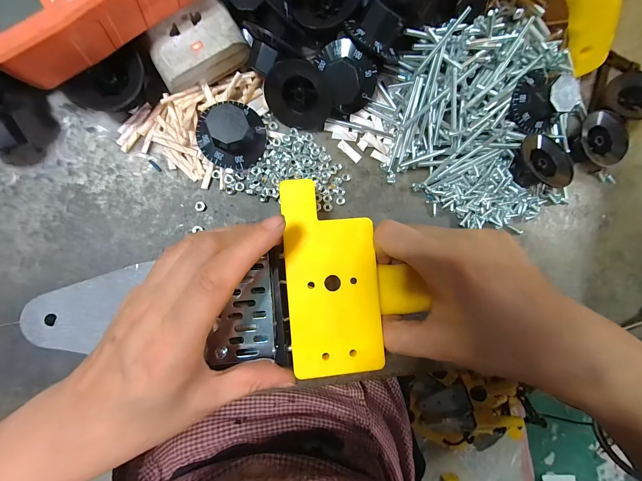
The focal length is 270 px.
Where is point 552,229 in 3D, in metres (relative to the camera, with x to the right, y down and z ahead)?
(0.213, -0.010, 0.252)

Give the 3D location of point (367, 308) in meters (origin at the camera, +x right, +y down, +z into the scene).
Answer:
(0.030, 0.044, 0.176)

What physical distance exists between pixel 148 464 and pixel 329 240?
1.036ft

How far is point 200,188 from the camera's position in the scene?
205 mm

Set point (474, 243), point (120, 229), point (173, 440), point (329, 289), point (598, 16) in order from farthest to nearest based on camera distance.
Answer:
1. point (173, 440)
2. point (598, 16)
3. point (120, 229)
4. point (329, 289)
5. point (474, 243)

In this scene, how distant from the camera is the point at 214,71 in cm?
19.9

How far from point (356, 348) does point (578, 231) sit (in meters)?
0.244

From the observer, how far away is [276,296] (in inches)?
6.74

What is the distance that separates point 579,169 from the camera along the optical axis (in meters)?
0.260

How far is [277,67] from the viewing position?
0.186 metres

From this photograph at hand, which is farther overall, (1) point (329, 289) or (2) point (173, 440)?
(2) point (173, 440)

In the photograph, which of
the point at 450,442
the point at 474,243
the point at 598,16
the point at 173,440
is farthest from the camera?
the point at 450,442

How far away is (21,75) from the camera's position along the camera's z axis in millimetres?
157

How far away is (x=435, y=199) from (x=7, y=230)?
12.31 inches

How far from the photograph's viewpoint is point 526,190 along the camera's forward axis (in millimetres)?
241

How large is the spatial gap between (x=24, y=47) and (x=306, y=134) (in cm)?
16.4

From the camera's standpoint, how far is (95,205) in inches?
7.64

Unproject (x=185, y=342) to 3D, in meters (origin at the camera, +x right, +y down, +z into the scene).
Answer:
(-0.062, 0.047, 0.125)

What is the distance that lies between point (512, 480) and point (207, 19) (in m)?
1.710

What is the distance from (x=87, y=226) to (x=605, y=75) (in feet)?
1.508

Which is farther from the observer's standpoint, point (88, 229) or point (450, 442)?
point (450, 442)

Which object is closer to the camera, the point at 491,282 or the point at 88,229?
the point at 491,282

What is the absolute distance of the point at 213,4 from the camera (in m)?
0.180
